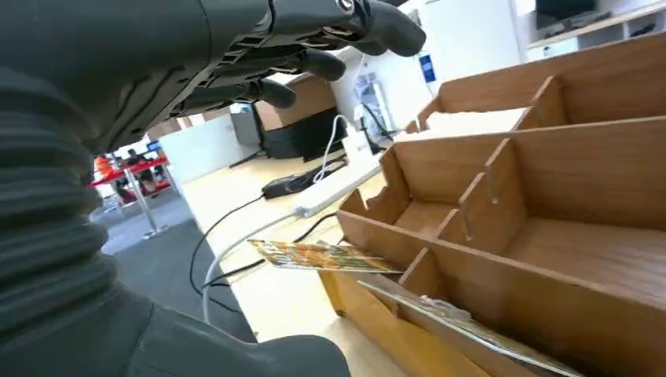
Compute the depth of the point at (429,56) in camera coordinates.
I'd say 586 mm.

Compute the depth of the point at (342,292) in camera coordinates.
I'd say 242 mm.

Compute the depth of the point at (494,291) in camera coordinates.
I'd say 142 mm.

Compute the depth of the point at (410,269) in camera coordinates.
I'd say 166 mm.

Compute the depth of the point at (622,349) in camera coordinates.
I'd say 105 mm.

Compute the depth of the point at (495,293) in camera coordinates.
I'd say 142 mm.

